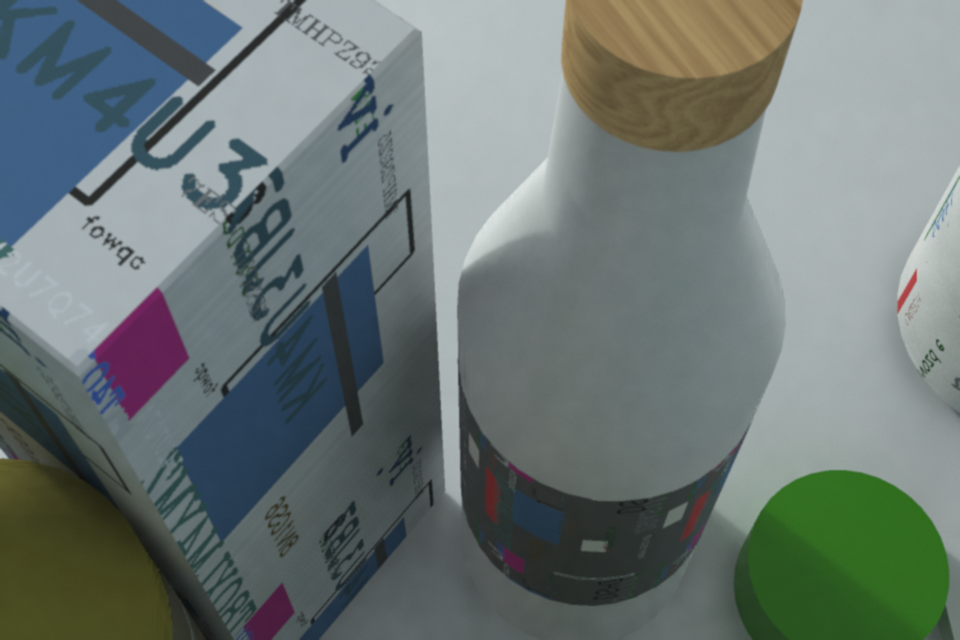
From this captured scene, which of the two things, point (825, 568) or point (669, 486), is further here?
point (825, 568)

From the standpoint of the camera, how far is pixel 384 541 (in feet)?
1.26

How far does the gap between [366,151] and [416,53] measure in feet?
0.06

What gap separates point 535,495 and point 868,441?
0.15 meters

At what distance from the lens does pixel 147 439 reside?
0.23 metres

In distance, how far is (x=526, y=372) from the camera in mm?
257

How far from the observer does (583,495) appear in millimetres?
283

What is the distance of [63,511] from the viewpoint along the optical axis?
0.26 m

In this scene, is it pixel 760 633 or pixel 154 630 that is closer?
pixel 154 630

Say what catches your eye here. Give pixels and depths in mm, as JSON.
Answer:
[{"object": "bottle", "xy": [620, 317], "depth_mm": 239}]

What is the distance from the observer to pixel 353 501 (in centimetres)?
33.8

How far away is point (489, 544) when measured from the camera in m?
0.34

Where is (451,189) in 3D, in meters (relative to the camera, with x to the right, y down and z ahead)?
(-0.008, -0.039, 0.446)

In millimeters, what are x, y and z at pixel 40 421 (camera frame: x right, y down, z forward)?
(-76, 18, 261)

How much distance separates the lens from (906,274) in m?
0.42

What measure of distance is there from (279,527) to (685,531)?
0.09 metres

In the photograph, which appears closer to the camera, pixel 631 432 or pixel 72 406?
pixel 72 406

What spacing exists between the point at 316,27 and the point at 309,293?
4.6 centimetres
